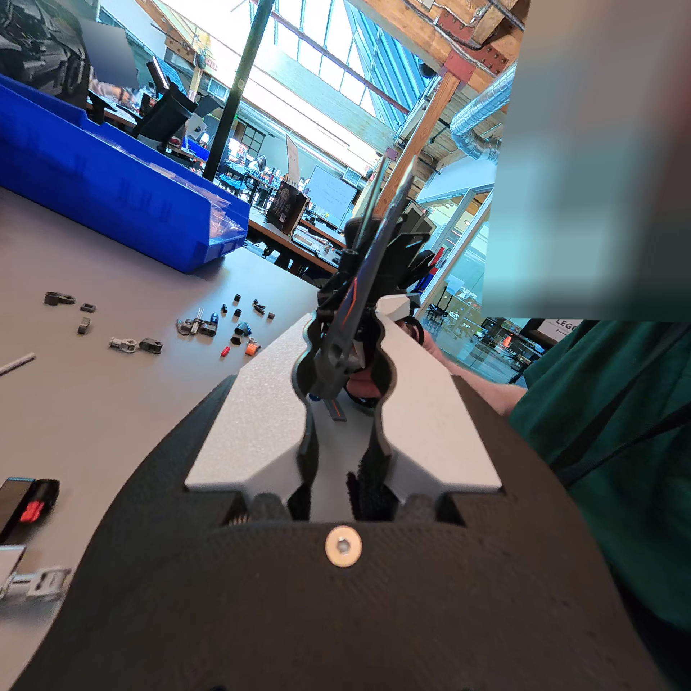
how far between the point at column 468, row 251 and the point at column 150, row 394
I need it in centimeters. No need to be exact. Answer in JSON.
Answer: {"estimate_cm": 488}
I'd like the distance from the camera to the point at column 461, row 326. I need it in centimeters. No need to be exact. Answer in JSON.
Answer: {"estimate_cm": 467}
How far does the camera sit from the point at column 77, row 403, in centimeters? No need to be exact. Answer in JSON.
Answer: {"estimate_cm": 17}
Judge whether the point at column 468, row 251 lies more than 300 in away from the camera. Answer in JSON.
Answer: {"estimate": false}
